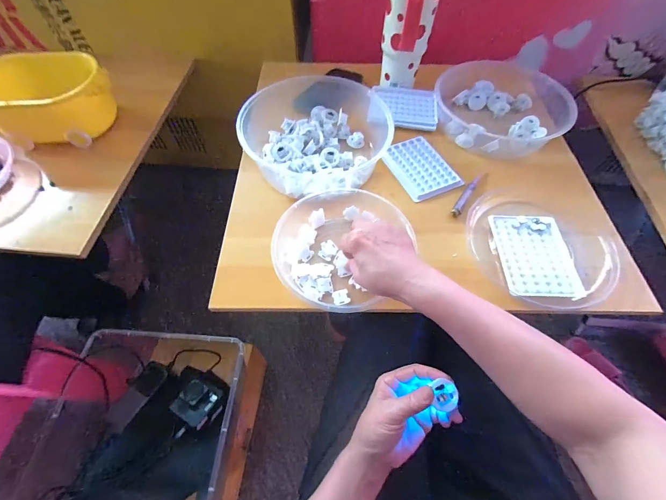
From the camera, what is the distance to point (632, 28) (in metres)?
0.673

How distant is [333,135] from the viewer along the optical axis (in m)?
0.565

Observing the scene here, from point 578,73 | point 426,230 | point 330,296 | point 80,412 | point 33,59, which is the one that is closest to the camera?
point 330,296

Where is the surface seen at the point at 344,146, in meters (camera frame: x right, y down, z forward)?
(0.021, -0.188, 0.564)

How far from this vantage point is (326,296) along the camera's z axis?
410mm

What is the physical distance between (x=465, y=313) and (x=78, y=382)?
0.672 meters

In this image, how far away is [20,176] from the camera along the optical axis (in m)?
0.593

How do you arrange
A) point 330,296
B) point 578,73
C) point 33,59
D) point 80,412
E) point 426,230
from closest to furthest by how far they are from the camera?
point 330,296
point 426,230
point 80,412
point 33,59
point 578,73

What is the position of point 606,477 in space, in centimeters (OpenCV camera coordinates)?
(21.9, 18.2, 24.7)

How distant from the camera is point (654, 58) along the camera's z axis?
71.0cm

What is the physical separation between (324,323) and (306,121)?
1.927 ft

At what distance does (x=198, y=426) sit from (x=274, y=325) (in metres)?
0.365

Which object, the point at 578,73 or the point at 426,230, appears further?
the point at 578,73

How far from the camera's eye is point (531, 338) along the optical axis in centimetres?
29.4

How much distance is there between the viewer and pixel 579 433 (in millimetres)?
265

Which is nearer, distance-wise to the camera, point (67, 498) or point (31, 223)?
point (67, 498)

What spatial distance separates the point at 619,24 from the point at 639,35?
54 millimetres

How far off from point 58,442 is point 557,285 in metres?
0.828

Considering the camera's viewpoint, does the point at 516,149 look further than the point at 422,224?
Yes

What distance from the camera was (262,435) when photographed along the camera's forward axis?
805mm

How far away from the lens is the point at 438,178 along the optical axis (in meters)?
0.513

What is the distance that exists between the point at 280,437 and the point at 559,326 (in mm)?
857

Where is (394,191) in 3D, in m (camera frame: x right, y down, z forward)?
(0.102, -0.095, 0.508)
